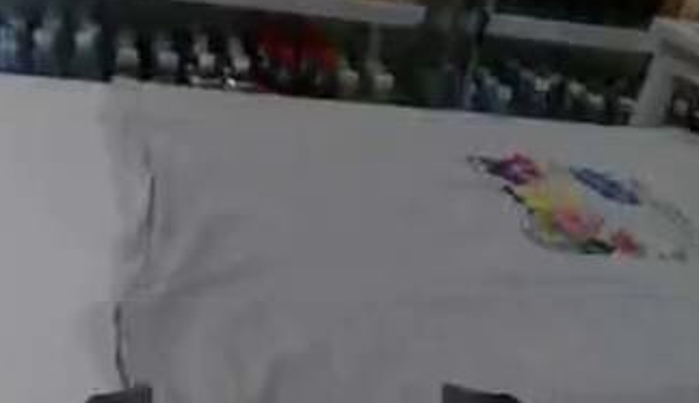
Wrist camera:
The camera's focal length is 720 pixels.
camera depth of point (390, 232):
0.44 meters.
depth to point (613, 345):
0.38 meters.
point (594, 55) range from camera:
1.75 meters.
